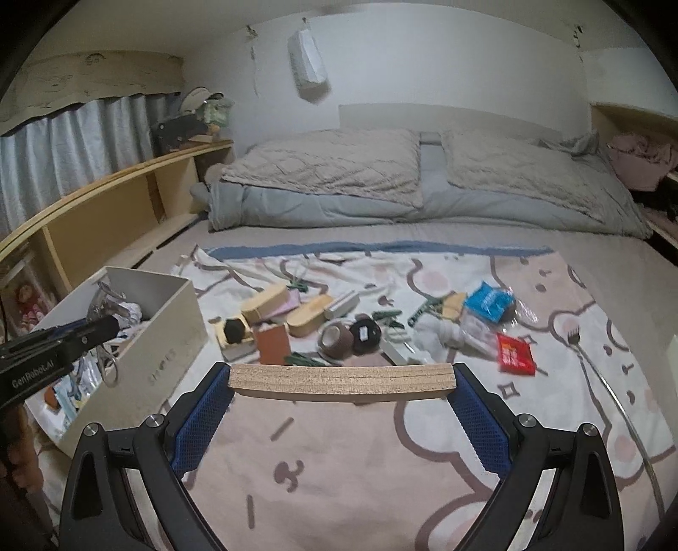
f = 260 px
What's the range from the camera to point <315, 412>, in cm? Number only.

27.1

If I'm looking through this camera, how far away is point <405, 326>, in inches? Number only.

15.0

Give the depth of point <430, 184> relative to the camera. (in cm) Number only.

77.5

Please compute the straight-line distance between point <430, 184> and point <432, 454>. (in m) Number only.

0.788

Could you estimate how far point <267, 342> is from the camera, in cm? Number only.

35.5

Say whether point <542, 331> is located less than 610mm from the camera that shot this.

yep

